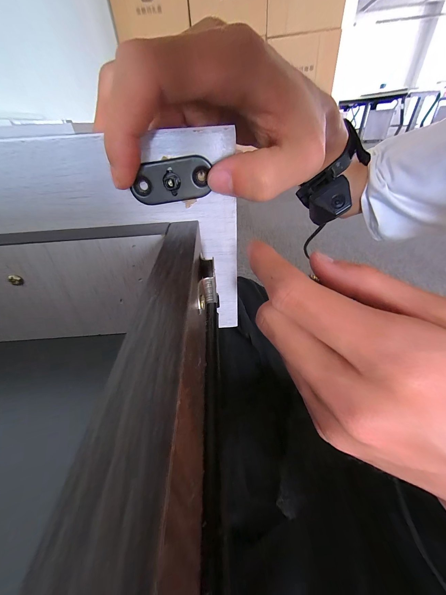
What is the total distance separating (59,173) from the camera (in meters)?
0.101

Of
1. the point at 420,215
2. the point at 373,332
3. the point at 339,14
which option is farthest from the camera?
the point at 339,14

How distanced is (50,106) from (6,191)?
3.561 ft

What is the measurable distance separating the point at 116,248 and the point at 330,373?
113 mm

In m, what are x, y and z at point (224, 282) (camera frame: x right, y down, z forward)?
(0.000, -0.011, 0.149)

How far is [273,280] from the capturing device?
94 mm

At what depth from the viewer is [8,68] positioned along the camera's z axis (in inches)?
23.58

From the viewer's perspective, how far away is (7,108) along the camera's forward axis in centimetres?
73.8

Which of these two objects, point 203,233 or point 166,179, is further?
point 203,233

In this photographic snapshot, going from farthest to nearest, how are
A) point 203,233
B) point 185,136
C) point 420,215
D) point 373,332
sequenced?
1. point 420,215
2. point 203,233
3. point 185,136
4. point 373,332

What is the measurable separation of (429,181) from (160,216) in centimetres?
29.7

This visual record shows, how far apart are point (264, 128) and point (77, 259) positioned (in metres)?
0.117

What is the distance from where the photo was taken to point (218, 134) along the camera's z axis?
9.5 centimetres

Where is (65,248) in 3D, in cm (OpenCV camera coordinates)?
(-8.2, -2.6, 11.0)

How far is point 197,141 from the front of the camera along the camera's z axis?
0.096 metres

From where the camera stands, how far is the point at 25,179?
0.333ft

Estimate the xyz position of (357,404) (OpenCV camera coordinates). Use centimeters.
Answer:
(4.6, 3.6, 7.8)

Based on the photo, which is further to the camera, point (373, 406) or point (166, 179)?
point (166, 179)

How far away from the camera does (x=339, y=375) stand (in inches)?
3.28

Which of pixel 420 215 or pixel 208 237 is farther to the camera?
pixel 420 215

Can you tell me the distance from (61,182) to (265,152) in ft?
0.328

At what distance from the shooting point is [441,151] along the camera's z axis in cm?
21.2

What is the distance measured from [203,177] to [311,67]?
256.5 cm
